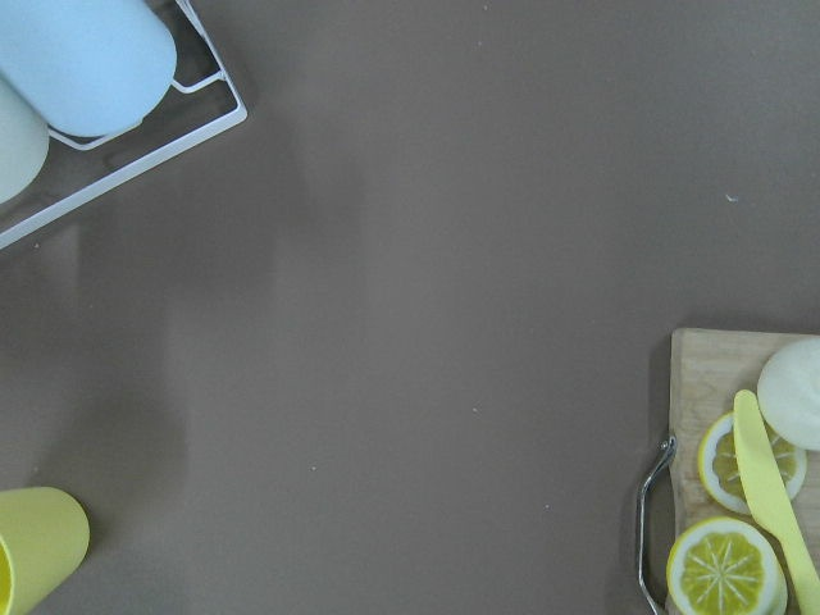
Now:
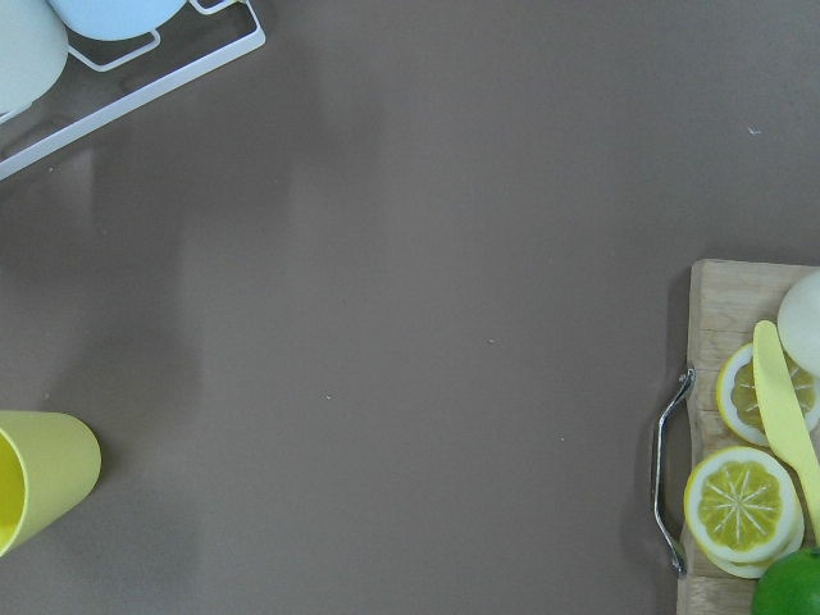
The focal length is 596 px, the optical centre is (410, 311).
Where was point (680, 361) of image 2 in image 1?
[662, 429]
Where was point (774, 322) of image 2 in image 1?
[754, 391]
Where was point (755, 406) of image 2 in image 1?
[736, 475]
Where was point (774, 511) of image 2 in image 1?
[756, 581]
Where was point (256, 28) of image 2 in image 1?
[238, 106]
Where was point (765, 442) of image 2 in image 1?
[746, 511]
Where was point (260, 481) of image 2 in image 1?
[248, 553]
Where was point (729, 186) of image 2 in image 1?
[708, 252]
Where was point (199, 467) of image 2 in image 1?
[187, 540]
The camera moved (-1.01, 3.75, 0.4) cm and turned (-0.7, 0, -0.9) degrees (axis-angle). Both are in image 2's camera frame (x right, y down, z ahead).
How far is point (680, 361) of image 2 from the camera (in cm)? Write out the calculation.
In image 1: (662, 429)
Lens distortion: small
With the camera's turn undone = (662, 429) rotated by (0.7, 0, 0.9) degrees = (660, 425)
Parallax in y = 425 - 361 = 64 px
Pixels from centre = 425 - 311 = 114 px
Depth = (focal length * move down - pixels from centre * move ahead) / parallax = (596 * 3.75 - 114 * 0.4) / 64 = (2235 - 45.6) / 64 = 2189.4 / 64 = 34.2 cm
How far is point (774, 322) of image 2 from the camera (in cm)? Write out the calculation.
In image 1: (754, 391)
Lens distortion: small
With the camera's turn undone = (754, 391) rotated by (0.7, 0, 0.9) degrees = (752, 389)
Parallax in y = 389 - 322 = 67 px
Pixels from centre = 389 - 311 = 78 px
Depth = (focal length * move down - pixels from centre * move ahead) / parallax = (596 * 3.75 - 78 * 0.4) / 67 = (2235 - 31.2) / 67 = 2203.8 / 67 = 32.9 cm
